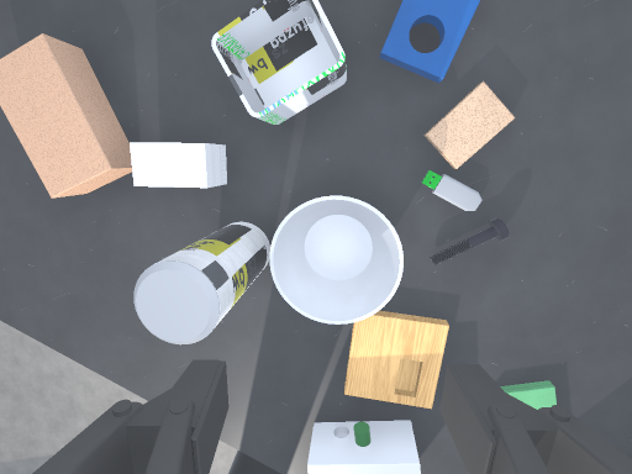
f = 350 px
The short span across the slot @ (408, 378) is 20 mm.
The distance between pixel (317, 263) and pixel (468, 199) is 141 mm.
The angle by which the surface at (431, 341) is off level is 0 degrees.
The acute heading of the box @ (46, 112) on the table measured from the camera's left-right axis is 67 degrees.
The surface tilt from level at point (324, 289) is 63 degrees.
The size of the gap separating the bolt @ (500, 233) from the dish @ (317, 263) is 37 mm.
